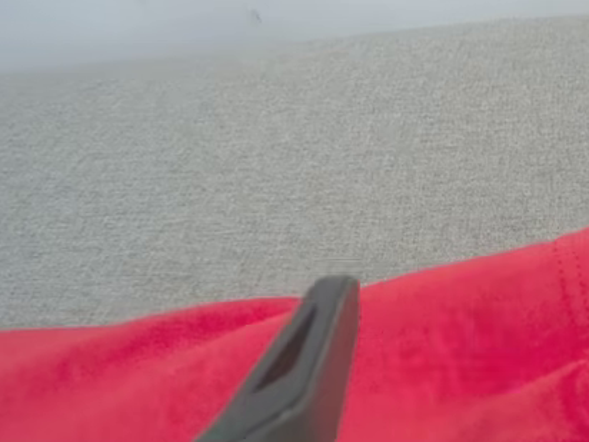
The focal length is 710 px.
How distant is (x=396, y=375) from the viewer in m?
0.17

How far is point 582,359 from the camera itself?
15.1 centimetres

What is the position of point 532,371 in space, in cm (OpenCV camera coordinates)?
(5.3, 3.5, 15.5)

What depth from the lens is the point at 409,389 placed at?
16.4cm

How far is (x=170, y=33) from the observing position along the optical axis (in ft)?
2.03

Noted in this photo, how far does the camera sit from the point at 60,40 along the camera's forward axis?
65.8 centimetres

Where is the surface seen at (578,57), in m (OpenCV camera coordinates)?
(0.097, -0.058, 0.232)

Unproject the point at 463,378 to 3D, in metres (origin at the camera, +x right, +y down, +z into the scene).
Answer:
(0.038, 0.037, 0.160)

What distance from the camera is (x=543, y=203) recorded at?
19.4 cm

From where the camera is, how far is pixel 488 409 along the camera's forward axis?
0.504 feet

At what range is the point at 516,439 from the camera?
0.478 ft

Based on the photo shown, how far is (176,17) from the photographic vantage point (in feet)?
1.98
